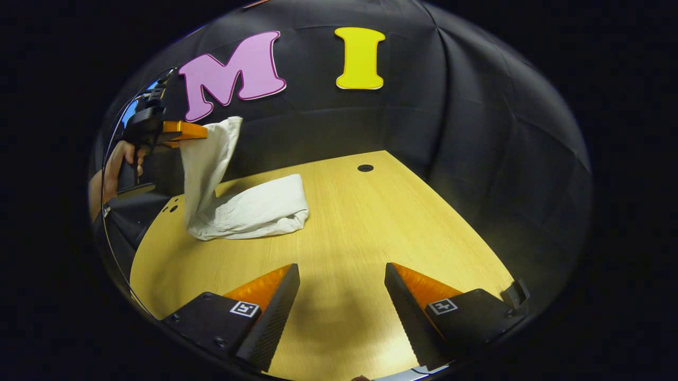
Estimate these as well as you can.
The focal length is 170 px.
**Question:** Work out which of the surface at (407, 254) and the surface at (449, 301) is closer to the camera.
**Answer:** the surface at (449, 301)

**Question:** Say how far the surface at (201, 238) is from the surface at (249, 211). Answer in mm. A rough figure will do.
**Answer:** 185 mm

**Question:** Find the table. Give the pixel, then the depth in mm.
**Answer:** (371, 233), 342 mm

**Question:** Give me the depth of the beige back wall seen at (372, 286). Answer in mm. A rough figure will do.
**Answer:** I can't answer that: there isn't a beige back wall in the photo.

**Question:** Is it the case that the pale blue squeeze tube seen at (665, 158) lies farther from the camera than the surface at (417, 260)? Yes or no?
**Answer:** No pale blue squeeze tube in view, so I can't say.

